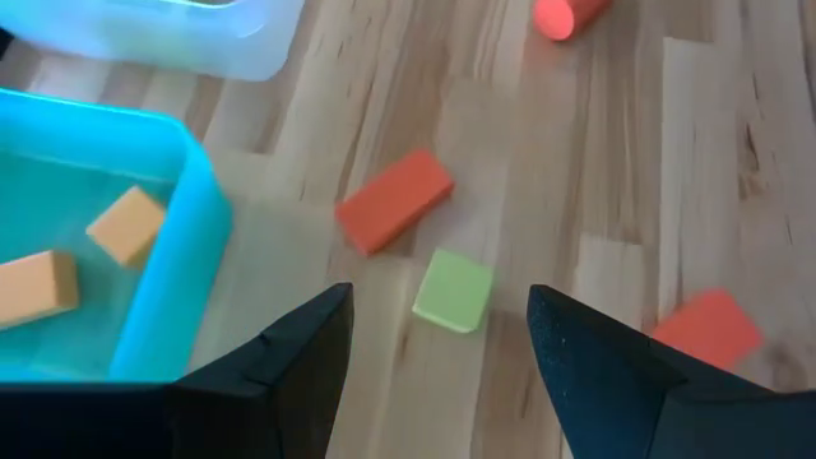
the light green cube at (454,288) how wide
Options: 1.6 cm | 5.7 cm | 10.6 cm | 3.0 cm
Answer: 3.0 cm
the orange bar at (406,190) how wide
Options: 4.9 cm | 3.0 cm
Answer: 3.0 cm
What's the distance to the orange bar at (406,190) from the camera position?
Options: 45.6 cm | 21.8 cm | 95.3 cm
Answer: 21.8 cm
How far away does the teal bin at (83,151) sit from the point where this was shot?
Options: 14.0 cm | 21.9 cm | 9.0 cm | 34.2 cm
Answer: 21.9 cm
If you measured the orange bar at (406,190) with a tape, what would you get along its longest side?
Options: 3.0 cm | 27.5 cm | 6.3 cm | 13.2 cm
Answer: 6.3 cm
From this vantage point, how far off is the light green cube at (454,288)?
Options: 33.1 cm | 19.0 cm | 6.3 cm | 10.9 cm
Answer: 19.0 cm
